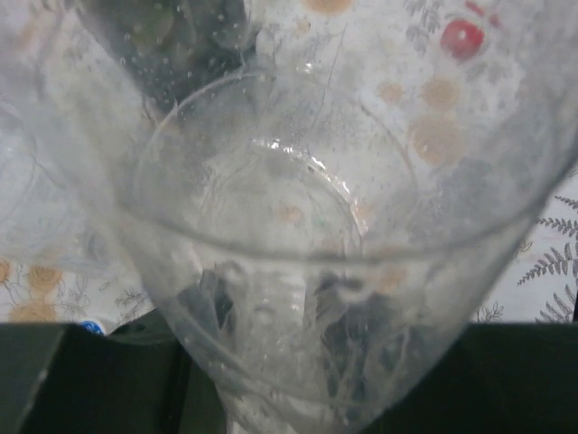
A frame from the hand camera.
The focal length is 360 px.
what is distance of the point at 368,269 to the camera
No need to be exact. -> around 258 millimetres
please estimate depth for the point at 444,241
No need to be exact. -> around 261 millimetres
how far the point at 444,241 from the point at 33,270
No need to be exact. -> around 310 millimetres
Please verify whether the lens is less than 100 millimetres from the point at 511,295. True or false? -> false
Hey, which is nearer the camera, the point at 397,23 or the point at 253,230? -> the point at 253,230
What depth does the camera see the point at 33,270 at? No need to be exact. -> around 266 millimetres
